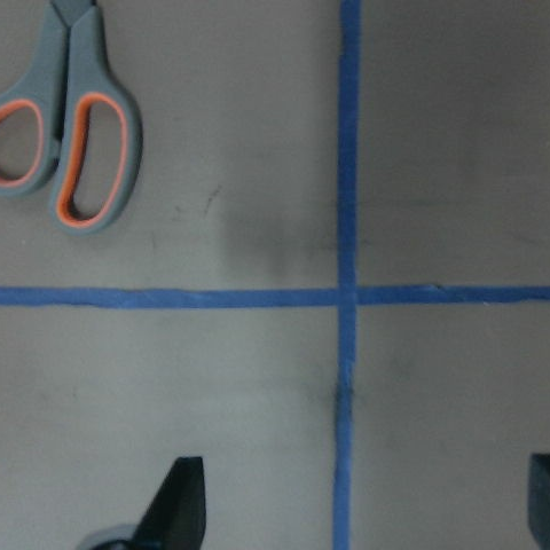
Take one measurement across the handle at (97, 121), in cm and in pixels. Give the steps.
True span: about 3.5 cm
Endpoints: (65, 118), (139, 127)
Span in the image = sqrt((139 - 65)^2 + (127 - 118)^2) = 75 px
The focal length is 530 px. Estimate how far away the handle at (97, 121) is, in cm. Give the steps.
Depth = focal length * true span / span in the image = 530 * 3.5 / 75 = 24.7 cm
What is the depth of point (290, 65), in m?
0.263
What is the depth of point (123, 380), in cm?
28.9
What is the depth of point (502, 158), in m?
0.280
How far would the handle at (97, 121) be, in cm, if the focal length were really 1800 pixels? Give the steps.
Depth = focal length * true span / span in the image = 1800 * 3.5 / 75 = 84.0 cm
